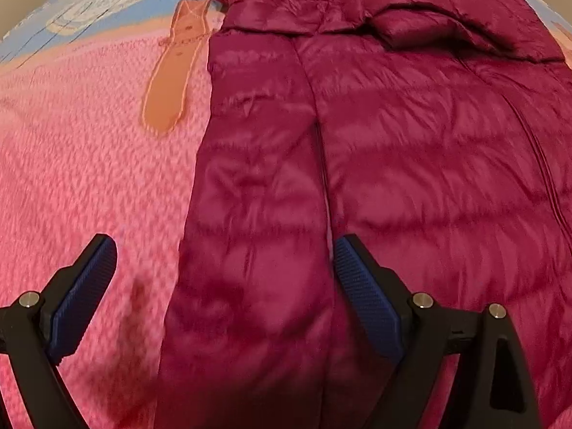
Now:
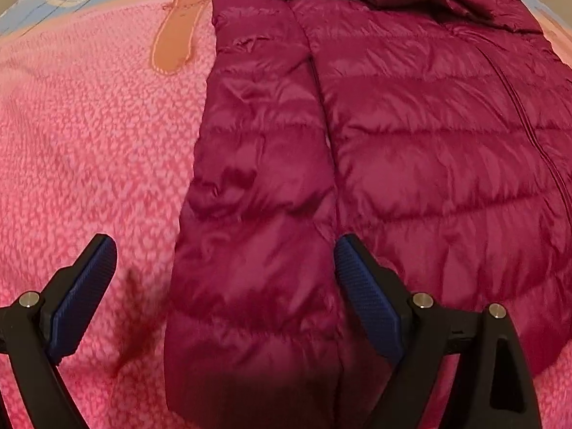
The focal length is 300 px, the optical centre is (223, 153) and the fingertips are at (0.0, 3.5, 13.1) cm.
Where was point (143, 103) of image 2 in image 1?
[131, 172]
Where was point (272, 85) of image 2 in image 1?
[269, 168]
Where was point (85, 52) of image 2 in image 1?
[76, 97]
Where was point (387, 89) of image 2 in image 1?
[402, 166]
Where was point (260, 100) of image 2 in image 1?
[254, 192]
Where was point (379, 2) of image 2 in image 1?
[395, 42]
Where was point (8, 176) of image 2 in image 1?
[0, 242]
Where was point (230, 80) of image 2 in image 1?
[221, 162]
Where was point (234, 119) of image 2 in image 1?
[224, 213]
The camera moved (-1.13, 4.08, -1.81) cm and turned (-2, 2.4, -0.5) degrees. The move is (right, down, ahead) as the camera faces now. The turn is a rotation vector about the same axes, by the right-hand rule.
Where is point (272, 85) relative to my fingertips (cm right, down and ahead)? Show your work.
In image 1: (269, 168)
Lens distortion: small
Without the rotation = (269, 168) rotated by (2, -2.4, 0.5) degrees = (256, 158)
Disparity in y = 158 − 85 = 73 px
Pixels from centre = 158 − 153 = 5 px
Depth = (focal length × move down − pixels from centre × move ahead) ÷ disparity = (300 × 4.08 − 5 × (-1.81)) ÷ 73 = (1224 − (-9.05)) ÷ 73 = 1233.05 ÷ 73 = 16.9 cm
Right of the camera = (x − centre x) × depth ÷ focal length = (272 − 223) × 16.9 ÷ 300 = 2.8 cm
Down from the camera = (y − centre y) × depth ÷ focal length = (85 − 153) × 16.9 ÷ 300 = -3.8 cm
Offset = (right, down, depth) − fingertips = (2.8, -3.8, 16.9) − (0.0, 3.5, 13.1) = (2.8, -7.3, 3.8) cm
Between the fingers? no
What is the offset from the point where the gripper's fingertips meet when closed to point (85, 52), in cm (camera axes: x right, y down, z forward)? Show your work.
In image 1: (76, 97)
Lens distortion: too large to triangulate
Depth ≈ 28.0 cm
Right of the camera ≈ -14.6 cm
Down from the camera ≈ -10.8 cm
Offset = (right, down, depth) − fingertips = (-14.6, -10.8, 28.0) − (0.0, 3.5, 13.1) = (-14.6, -14.3, 14.9) cm
Between the fingers? no
